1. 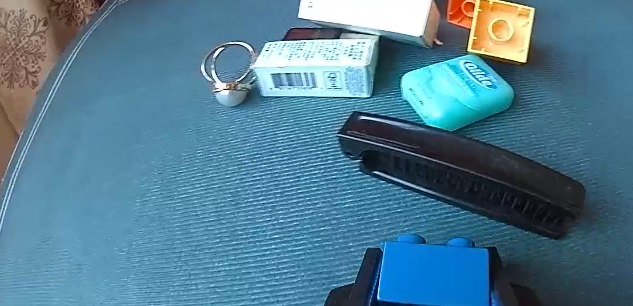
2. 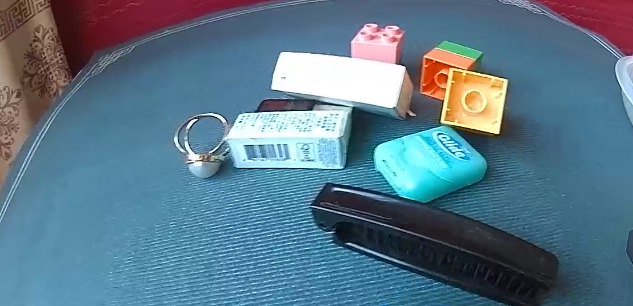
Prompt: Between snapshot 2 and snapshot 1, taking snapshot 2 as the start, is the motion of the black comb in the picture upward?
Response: yes

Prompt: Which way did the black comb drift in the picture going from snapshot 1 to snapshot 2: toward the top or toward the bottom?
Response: toward the bottom

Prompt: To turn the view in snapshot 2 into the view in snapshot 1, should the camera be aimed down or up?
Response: down

